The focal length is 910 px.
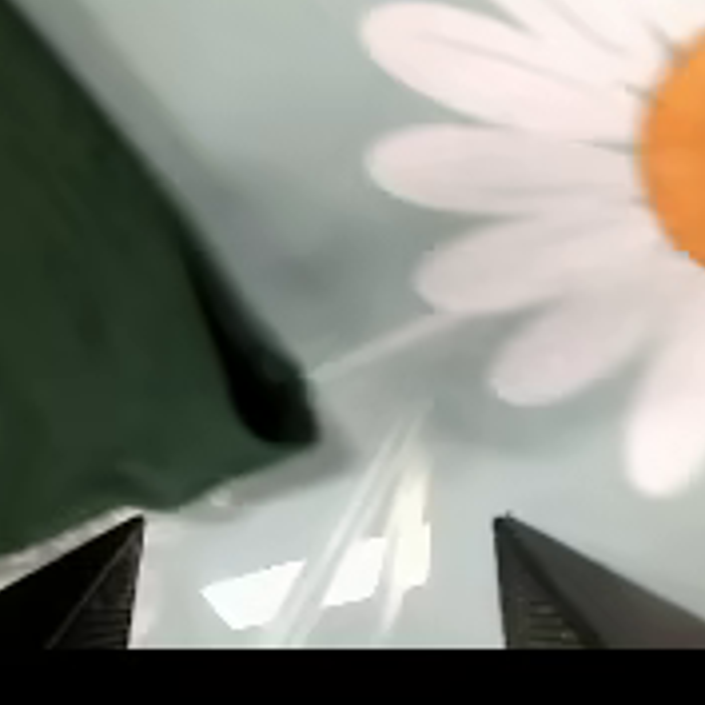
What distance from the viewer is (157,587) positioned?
260mm

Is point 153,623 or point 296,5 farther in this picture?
point 153,623

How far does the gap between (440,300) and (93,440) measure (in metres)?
0.103

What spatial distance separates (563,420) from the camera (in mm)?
183

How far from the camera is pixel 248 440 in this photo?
21.2 centimetres

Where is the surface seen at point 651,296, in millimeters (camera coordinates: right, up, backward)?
(52, 10, -162)

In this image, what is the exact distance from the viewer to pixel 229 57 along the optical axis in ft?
0.538

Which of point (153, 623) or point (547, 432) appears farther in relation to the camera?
point (153, 623)

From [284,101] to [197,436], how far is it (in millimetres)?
87

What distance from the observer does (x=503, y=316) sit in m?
0.174

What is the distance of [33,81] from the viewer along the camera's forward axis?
0.594 ft

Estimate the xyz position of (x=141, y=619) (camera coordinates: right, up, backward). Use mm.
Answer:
(-64, -80, -271)

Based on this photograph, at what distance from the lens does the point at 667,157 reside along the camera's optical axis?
148 millimetres

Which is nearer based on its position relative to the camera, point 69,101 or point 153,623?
point 69,101

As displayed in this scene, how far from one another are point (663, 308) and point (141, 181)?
0.104 metres

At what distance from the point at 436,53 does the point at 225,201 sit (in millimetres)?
52

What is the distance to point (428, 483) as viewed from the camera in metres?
0.203

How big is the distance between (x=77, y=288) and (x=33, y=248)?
0.013 metres

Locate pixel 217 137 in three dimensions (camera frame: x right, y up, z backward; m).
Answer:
(-0.026, 0.041, -0.173)

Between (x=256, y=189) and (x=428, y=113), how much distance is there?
0.038 metres

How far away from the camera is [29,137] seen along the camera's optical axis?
18.9 centimetres
